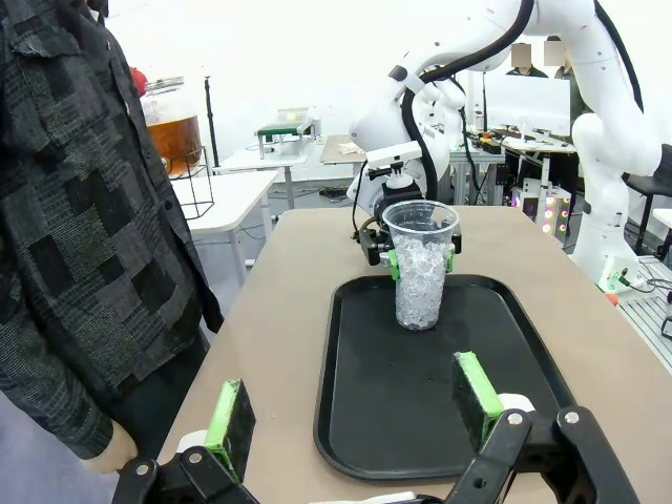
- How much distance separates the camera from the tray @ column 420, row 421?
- Around 13.5 in.
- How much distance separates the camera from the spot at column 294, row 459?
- Around 12.3 in.
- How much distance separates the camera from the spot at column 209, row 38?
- Around 117.2 in.
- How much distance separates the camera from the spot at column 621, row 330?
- Around 16.8 in.
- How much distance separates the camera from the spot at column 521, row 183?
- Around 98.6 in.
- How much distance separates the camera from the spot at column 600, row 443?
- Around 2.9 in.
